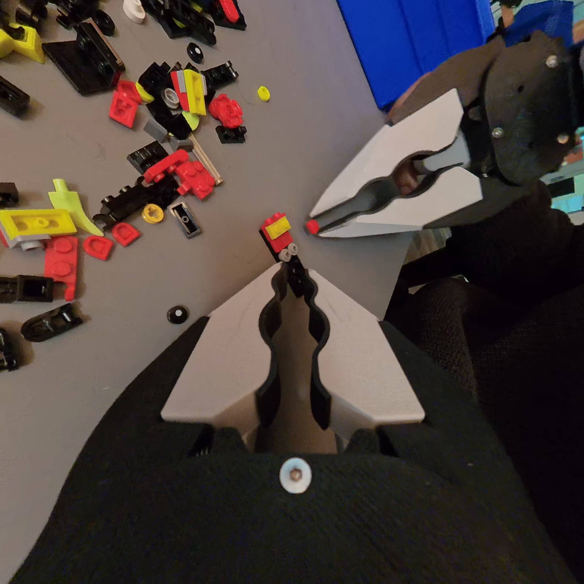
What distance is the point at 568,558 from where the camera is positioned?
12.2cm

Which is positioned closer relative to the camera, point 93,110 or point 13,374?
point 13,374

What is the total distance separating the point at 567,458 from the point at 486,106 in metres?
0.20

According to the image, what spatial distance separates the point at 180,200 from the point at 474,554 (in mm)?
144

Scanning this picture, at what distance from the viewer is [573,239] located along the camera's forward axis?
0.982ft

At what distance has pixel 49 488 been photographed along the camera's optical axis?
0.09 metres

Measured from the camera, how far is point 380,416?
6.4 cm

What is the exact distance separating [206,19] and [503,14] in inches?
64.16

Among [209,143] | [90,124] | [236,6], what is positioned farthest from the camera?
[236,6]

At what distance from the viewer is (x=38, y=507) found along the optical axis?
0.08m

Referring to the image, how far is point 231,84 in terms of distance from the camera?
0.519ft

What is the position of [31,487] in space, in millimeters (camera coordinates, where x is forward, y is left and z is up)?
(83, 79, -59)

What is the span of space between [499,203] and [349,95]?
7.08 inches

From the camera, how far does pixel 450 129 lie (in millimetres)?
150

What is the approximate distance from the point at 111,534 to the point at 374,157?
175mm

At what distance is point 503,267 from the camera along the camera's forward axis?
0.33m

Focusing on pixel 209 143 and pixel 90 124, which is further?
pixel 209 143

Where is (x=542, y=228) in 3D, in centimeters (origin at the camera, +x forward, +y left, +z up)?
(29.5, -28.7, 7.3)

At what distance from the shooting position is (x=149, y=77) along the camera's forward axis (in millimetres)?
119

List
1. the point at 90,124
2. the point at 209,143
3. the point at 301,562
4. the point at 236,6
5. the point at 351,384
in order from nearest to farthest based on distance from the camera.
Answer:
the point at 301,562 < the point at 351,384 < the point at 90,124 < the point at 209,143 < the point at 236,6

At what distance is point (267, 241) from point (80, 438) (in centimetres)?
12.0

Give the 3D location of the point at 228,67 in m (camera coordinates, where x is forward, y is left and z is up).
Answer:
(0.153, 0.035, 0.127)

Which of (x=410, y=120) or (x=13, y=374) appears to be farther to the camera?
(x=410, y=120)
